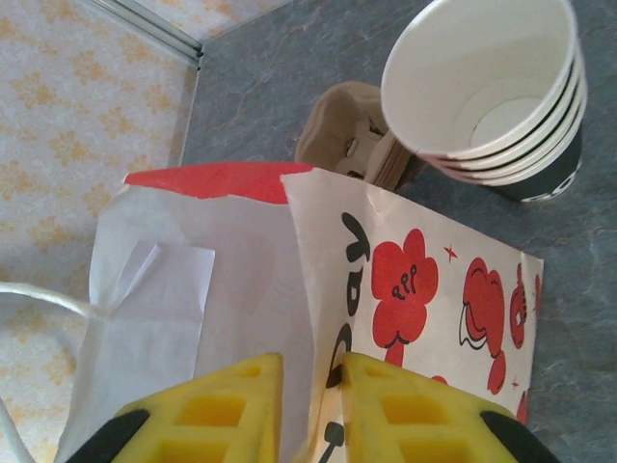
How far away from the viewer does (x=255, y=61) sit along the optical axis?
1.891 ft

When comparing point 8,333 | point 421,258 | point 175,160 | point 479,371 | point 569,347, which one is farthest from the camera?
point 175,160

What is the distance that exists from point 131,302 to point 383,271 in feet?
0.326

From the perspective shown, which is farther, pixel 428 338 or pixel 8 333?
pixel 8 333

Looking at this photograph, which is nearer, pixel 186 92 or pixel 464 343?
pixel 464 343

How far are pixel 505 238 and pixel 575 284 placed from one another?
57 mm

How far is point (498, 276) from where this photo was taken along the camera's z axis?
20.0 cm

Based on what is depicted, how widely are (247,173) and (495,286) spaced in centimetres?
14.7

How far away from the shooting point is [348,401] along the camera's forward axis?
0.260 feet

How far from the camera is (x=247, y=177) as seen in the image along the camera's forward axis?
0.118m

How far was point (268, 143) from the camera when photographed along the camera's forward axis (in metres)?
0.520

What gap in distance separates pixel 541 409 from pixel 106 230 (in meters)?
0.299

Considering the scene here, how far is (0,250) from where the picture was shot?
1.832ft

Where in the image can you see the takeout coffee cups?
(491,92)

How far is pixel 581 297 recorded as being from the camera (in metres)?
0.261

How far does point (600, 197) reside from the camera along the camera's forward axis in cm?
26.4

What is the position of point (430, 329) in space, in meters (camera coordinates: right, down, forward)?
(0.044, 0.038, 0.141)

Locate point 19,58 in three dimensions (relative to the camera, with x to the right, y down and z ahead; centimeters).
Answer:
(-44.1, -25.6, 56.3)
